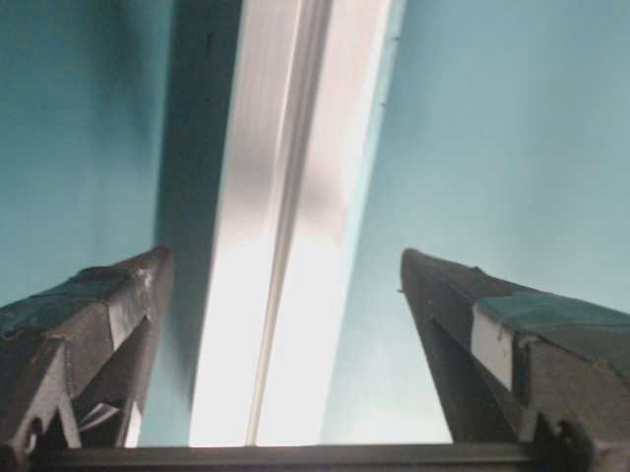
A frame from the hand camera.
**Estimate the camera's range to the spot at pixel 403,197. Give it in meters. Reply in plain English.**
The spot at pixel 403,197 lies at roughly 0.206 m from the camera.

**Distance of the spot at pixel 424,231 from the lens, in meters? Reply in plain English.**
The spot at pixel 424,231 is at a depth of 0.209 m.

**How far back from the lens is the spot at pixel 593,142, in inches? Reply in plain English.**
Seen from the camera, the spot at pixel 593,142 lies at a depth of 8.0 in.

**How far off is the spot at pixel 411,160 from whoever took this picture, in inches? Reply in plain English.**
The spot at pixel 411,160 appears at a camera distance of 8.0 in.

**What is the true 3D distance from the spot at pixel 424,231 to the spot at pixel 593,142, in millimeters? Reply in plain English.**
The vector from the spot at pixel 424,231 to the spot at pixel 593,142 has a length of 61 mm.

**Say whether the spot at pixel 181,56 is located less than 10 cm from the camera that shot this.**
no

